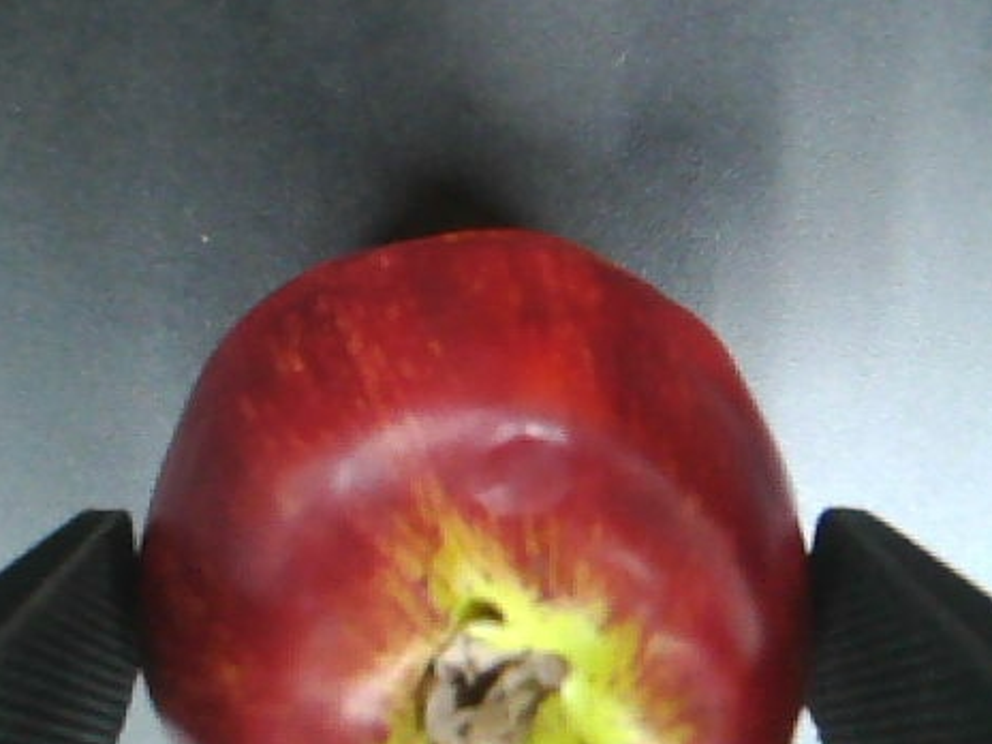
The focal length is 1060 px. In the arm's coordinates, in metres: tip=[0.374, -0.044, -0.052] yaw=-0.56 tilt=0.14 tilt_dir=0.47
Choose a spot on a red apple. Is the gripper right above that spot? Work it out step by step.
Red apple: at (477, 586)
Going straight down, the gripper lands at: (487, 593)
Error right in the picture ≈ -0.003 m
Error up in the picture ≈ 0.010 m
Picture right, in the arm's axes = (cos(yaw), sin(yaw)) = (cos(-0.56), sin(-0.56)) = (0.847, -0.531)
Picture up, in the arm's axes = (-sin(yaw), cos(yaw)) = (0.531, 0.847)
Move = error right × picture right + error up × picture up = -0.003 × (0.847, -0.531) + 0.010 × (0.531, 0.847) = (0.003, 0.010) m
Goal = tip + move = (0.374, -0.044) + (0.003, 0.010) = (0.377, -0.034) m
Length of the move = √(0.003² + 0.010²) = 0.010 m
Lined up (within 0.02 m)? 0.010 < 0.02, so yes
